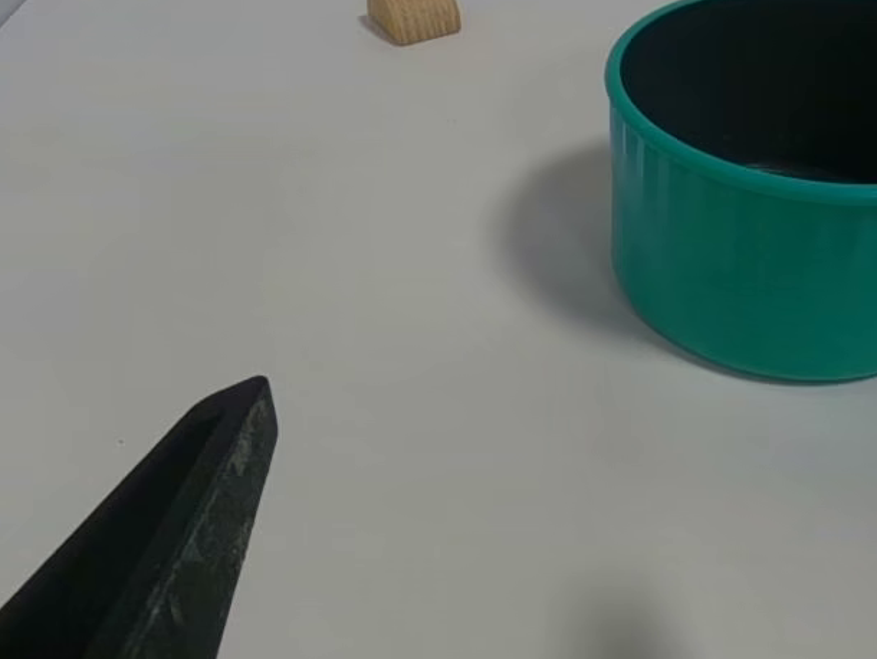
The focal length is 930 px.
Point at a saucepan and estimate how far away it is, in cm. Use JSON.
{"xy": [836, 121], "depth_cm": 29.8}
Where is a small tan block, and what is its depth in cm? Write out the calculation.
Location: (414, 10)
Edge pixels: (372, 20), (456, 0)
Size in the image = sqrt((456 - 372)**2 + (20 - 0)**2) = 86 px
Physical size ~ 3.7 cm
Depth = focal length * physical size / size in the image = 930 * 3.7 / 86 = 40.0 cm
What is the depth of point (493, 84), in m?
0.37
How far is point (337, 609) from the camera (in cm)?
20.9
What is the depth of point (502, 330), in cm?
27.1
